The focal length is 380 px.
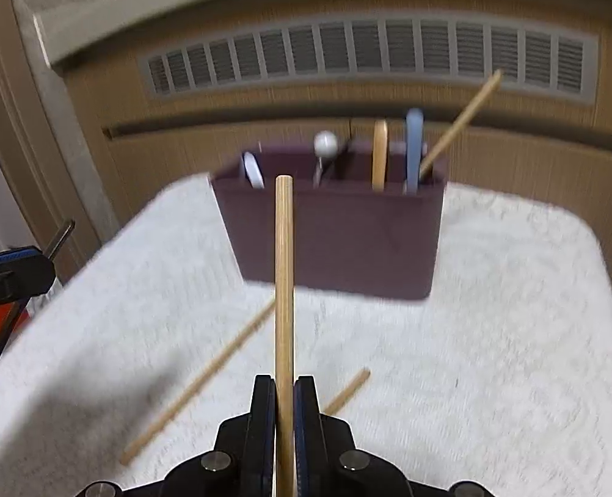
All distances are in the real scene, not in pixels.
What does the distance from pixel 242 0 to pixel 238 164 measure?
0.745ft

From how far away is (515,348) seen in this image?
0.248m

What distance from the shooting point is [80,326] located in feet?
1.097

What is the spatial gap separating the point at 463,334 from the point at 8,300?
0.293 metres

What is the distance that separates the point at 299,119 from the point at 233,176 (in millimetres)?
178

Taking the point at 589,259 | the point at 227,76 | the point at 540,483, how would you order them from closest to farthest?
the point at 540,483
the point at 589,259
the point at 227,76

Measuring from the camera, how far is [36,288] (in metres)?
0.131

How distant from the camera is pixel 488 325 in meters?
0.271

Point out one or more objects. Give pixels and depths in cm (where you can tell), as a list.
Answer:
- lace-covered table [500, 362]
- wooden chopstick [284, 270]: 12.4 cm
- dark maroon utensil holder [347, 245]: 29.0 cm

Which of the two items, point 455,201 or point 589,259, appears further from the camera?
point 455,201

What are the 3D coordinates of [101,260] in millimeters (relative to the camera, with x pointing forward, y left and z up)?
(430, 261, -10)

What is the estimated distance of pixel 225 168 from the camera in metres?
0.326

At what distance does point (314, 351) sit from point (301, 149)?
0.590ft

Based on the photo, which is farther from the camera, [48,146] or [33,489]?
[48,146]

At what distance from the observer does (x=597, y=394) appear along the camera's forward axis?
0.198m

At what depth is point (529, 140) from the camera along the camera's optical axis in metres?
0.358

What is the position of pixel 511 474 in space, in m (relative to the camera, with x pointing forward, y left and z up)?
(0.173, -0.129, -0.132)

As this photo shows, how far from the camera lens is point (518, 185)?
1.286 feet
